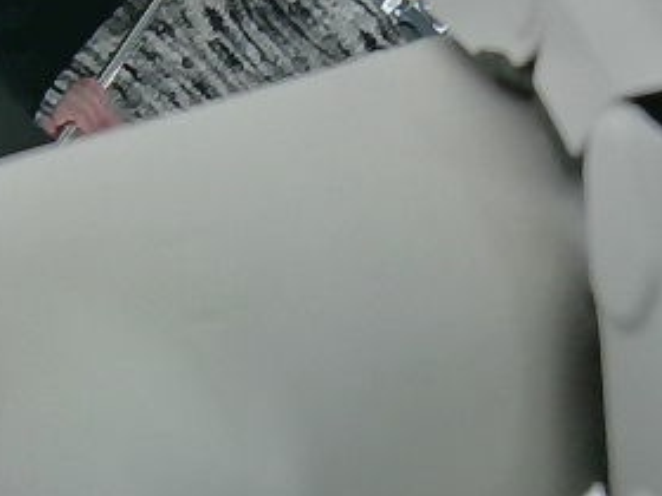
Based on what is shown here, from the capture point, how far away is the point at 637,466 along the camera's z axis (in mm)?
101

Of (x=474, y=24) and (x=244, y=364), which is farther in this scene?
(x=474, y=24)

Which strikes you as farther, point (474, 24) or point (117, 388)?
point (474, 24)

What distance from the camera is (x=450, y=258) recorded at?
113 mm

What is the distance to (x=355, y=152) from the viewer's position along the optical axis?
0.398 feet

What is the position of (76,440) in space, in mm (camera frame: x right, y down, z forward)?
(-24, 18, 102)

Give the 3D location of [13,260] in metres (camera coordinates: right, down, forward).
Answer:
(-0.033, 0.001, 0.115)

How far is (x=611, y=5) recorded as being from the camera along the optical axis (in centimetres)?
11.1

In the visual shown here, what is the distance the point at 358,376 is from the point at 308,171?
0.082 ft

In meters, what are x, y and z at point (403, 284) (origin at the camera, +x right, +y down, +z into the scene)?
(0.007, 0.004, 0.111)

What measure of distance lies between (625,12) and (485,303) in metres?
0.032

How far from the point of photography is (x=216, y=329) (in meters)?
0.109

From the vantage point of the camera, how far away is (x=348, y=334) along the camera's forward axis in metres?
0.109

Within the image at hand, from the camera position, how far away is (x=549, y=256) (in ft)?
0.380

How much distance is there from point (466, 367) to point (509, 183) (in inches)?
0.88

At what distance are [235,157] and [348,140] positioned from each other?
13 millimetres

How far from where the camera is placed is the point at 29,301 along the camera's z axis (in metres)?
0.111

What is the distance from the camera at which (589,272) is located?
0.114 meters
